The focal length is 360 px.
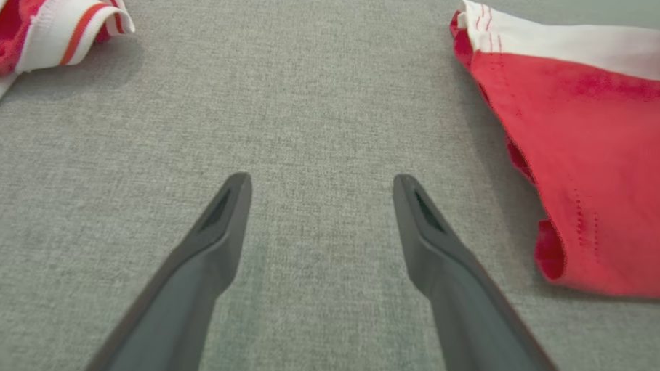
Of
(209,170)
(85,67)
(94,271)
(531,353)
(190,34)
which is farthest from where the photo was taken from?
(190,34)

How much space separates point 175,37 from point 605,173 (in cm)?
21.8

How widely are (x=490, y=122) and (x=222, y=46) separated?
14.8 cm

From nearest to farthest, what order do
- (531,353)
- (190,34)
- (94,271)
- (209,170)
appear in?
(531,353) < (94,271) < (209,170) < (190,34)

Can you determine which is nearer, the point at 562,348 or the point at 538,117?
the point at 562,348

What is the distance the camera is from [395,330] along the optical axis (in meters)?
0.12

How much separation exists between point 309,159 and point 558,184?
97 mm

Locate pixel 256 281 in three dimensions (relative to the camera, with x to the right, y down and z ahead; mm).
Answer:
(-25, 33, 123)

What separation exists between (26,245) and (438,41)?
0.23m

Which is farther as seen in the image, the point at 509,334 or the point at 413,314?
the point at 413,314

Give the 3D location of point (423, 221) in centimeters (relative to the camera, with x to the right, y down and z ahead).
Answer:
(2.2, 0.8, 8.7)

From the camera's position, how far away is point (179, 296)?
6.6cm

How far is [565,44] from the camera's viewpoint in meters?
0.18

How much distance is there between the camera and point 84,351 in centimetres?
10.6

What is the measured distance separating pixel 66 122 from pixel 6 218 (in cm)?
4.9

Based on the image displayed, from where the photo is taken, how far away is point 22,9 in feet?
0.44

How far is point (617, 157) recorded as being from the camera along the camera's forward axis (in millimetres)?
150

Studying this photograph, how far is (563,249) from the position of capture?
12.6cm

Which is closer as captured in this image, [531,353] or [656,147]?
[531,353]

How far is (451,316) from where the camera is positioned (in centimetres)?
7.3

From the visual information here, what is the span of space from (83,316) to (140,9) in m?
0.18

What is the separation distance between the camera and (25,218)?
0.12m

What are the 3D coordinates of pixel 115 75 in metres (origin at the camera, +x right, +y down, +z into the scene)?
(-0.108, -0.056, 0.170)
